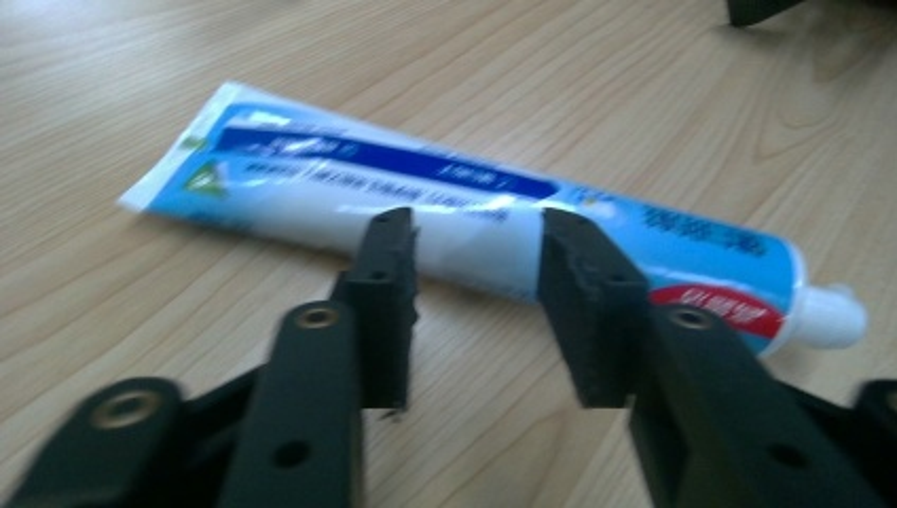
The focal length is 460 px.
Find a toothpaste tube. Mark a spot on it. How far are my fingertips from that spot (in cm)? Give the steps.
Where the fingertips would meet: at (489, 262), depth: about 11.2 cm
Toothpaste tube: at (477, 216), depth: about 12.6 cm
Forward = object depth - fingertip depth = 12.6 - 11.2 = 1.4 cm
Right of the fingertips: about -0.2 cm
Down from the fingertips: about -1.2 cm
Distance = sqrt(forward^2 + right^2 + down^2) = sqrt(1.4^2 + (-0.2)^2 + (-1.2)^2) = 1.9 cm
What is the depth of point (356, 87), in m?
0.181
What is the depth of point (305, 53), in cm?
18.7
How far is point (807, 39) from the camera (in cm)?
23.5
